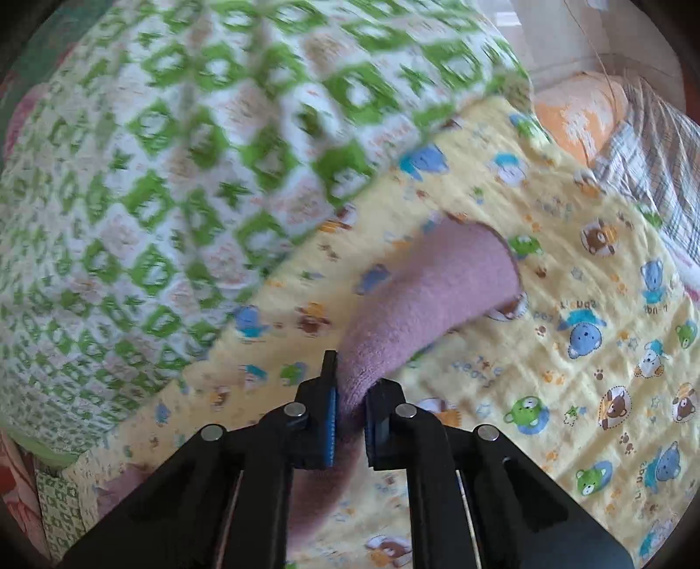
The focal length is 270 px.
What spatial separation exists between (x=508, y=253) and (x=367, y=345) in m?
0.093

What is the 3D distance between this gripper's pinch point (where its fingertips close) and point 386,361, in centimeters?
3.4

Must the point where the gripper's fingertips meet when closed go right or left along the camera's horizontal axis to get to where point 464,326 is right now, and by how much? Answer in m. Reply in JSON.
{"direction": "right", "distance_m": 0.061}

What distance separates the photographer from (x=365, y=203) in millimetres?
172

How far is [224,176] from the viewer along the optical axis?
0.151m

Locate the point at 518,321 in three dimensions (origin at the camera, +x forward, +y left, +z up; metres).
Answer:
(0.125, -0.093, -0.017)

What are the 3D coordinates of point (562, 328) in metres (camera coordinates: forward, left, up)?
(0.111, -0.117, -0.021)

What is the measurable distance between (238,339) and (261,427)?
0.526 feet

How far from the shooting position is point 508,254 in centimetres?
12.7

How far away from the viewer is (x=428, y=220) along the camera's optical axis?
6.31 inches

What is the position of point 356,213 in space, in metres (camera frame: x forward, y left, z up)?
(0.175, -0.006, 0.051)

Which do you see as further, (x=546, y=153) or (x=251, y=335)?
(x=251, y=335)

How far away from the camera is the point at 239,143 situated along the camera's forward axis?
0.139 m

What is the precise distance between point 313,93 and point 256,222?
9.3 cm

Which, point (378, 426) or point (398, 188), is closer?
point (378, 426)

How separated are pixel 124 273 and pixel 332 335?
0.595 feet

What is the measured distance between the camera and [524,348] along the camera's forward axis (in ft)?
0.389

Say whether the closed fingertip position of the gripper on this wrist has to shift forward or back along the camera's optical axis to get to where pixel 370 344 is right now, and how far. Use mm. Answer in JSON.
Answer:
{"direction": "back", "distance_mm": 27}

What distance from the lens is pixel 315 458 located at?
0.212 feet

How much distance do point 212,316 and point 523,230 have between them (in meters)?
0.247

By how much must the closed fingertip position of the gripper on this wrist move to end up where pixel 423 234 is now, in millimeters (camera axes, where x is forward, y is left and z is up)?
(32, -46, 71)

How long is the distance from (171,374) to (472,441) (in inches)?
11.80

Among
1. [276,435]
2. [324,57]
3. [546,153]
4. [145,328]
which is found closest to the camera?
[276,435]

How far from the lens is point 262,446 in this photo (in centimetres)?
6.0

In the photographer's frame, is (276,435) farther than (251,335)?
No

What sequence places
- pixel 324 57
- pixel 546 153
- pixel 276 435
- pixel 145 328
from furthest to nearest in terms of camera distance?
pixel 145 328
pixel 546 153
pixel 324 57
pixel 276 435

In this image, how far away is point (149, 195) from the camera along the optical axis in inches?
5.68
